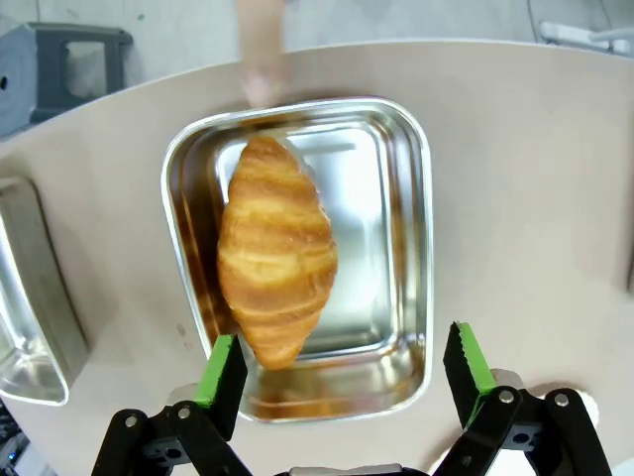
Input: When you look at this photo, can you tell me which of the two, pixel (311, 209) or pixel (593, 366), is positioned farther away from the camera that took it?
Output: pixel (593, 366)
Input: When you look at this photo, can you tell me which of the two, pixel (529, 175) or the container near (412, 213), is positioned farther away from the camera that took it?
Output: pixel (529, 175)
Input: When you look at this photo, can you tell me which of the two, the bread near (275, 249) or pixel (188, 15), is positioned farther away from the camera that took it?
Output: pixel (188, 15)
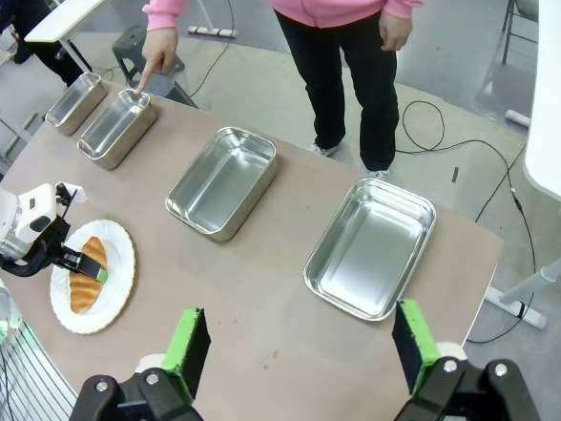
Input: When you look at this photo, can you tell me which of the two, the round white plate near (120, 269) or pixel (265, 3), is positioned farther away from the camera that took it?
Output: pixel (265, 3)
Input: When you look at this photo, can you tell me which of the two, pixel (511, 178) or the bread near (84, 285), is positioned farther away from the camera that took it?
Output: pixel (511, 178)
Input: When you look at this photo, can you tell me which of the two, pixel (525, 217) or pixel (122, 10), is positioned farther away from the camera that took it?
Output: pixel (122, 10)
